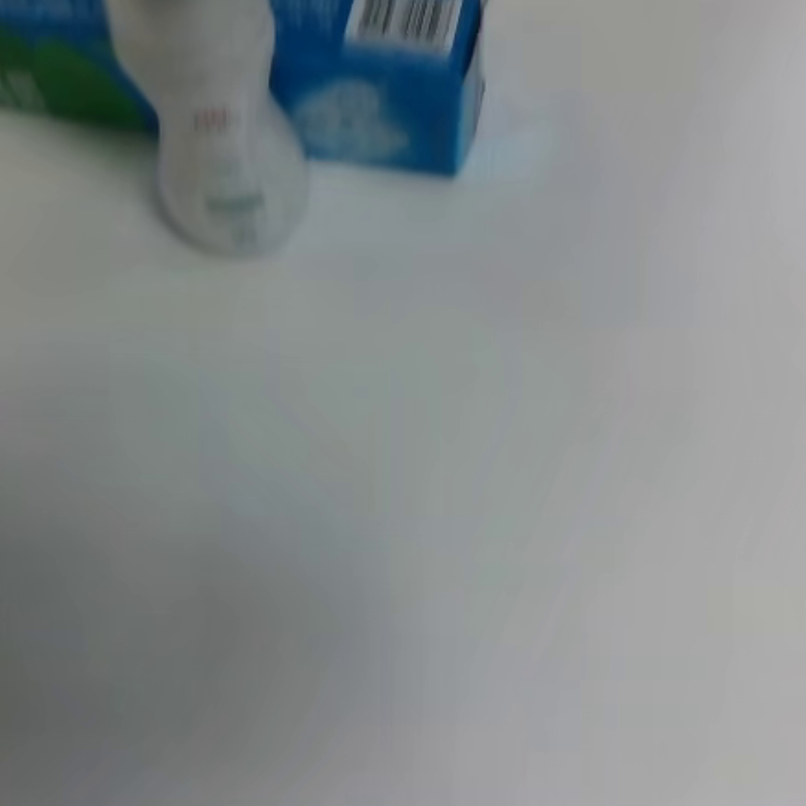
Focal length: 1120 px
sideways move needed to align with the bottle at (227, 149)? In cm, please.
Roughly 3.3 cm left for the bottle at (227, 149).

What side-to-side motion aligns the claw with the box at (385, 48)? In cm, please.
Approximately 1.8 cm right.

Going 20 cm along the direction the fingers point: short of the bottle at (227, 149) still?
Yep.

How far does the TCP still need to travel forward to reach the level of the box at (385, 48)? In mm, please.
I'd say 291 mm.

